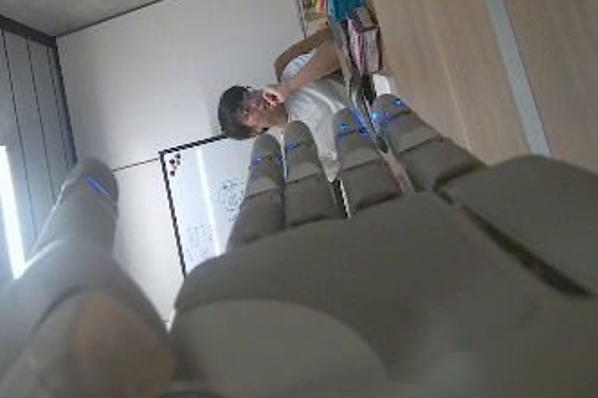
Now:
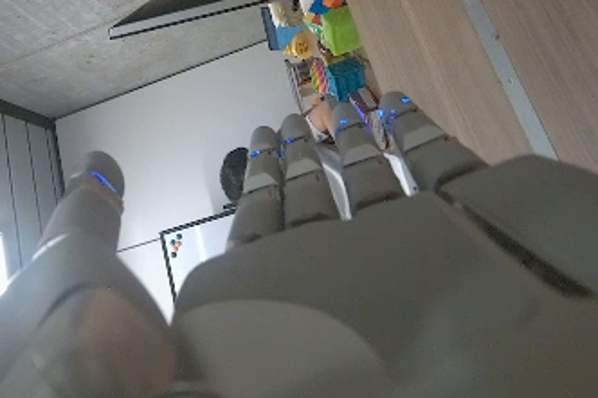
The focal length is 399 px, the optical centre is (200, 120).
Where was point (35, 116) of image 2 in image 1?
[35, 33]
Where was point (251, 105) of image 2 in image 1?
[255, 30]
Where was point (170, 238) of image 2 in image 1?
[169, 158]
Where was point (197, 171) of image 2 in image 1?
[197, 96]
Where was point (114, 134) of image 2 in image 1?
[116, 55]
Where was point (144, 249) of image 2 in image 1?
[143, 168]
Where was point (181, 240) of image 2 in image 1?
[180, 160]
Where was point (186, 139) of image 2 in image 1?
[188, 62]
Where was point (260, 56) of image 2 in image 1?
out of view
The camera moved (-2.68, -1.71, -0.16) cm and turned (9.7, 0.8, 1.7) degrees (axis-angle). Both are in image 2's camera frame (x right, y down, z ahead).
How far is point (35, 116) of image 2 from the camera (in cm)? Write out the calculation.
Match in image 1: (35, 33)
Lens distortion: small, but non-square pixels can throw off triangulation
Depth by eye ~ 247.9 cm
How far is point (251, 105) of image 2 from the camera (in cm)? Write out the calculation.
Match in image 1: (255, 30)
Lens distortion: small, but non-square pixels can throw off triangulation
Depth by eye ~ 237.3 cm
